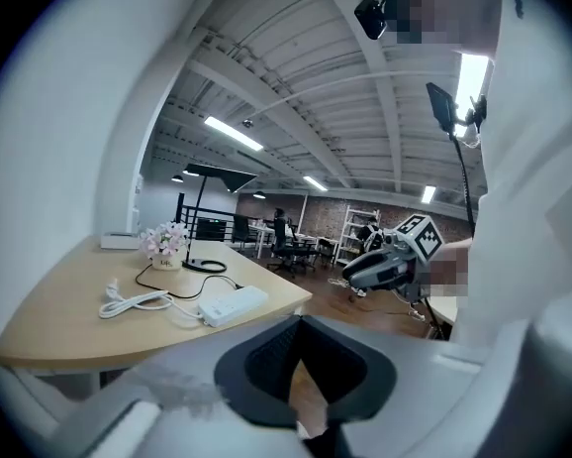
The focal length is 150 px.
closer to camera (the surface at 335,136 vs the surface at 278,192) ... the surface at 335,136
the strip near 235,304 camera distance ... 0.39 m
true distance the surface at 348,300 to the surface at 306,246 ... 1.63 m
